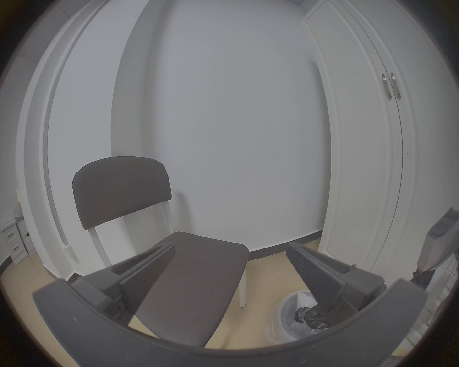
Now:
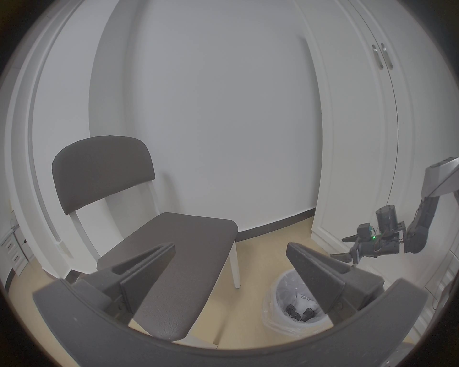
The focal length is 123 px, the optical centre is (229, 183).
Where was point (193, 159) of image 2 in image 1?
[208, 181]
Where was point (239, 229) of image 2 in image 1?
[249, 251]
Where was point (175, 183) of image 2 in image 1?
[189, 203]
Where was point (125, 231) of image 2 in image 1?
[139, 247]
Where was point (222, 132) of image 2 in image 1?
[236, 158]
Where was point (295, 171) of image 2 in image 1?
[303, 195]
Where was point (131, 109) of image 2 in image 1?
[150, 129]
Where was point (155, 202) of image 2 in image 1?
[170, 221]
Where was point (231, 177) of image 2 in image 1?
[242, 200]
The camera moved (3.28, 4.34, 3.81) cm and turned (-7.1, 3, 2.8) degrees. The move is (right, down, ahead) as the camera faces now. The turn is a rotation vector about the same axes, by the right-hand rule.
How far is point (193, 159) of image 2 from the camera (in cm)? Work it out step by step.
Match in image 1: (208, 181)
Lens distortion: small
Without the rotation = (208, 181) rotated by (7.1, -3, -2.8) degrees = (201, 167)
Disparity in x = 201 - 193 = 8 px, too small to triangulate
Depth by eye: about 65.4 cm
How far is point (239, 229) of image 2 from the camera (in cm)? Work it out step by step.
Match in image 1: (249, 251)
Lens distortion: too large to triangulate
Depth by eye: about 85.9 cm
